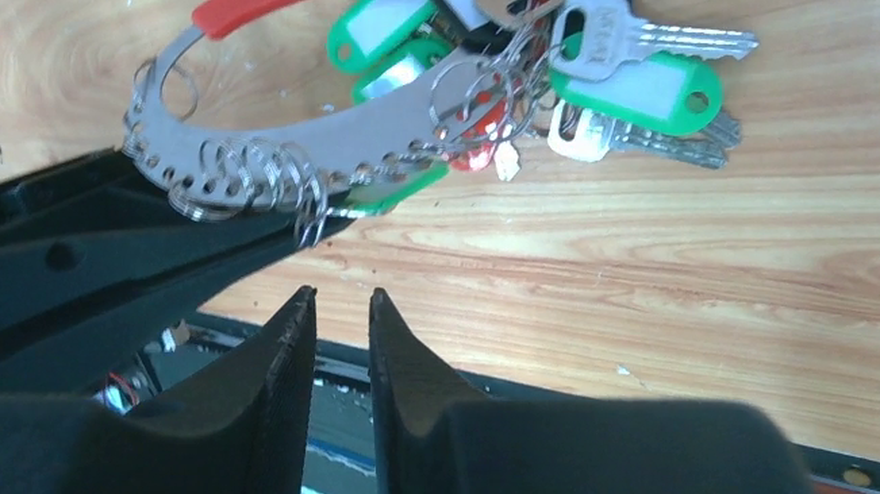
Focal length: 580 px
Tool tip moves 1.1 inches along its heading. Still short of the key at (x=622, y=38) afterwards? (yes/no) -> Yes
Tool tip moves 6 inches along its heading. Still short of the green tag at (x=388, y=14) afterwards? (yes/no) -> No
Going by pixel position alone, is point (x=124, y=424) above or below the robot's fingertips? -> Below
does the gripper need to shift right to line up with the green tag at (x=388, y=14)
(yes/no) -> Yes
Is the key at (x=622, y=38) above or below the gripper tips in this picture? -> Above
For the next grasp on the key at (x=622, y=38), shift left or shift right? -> right
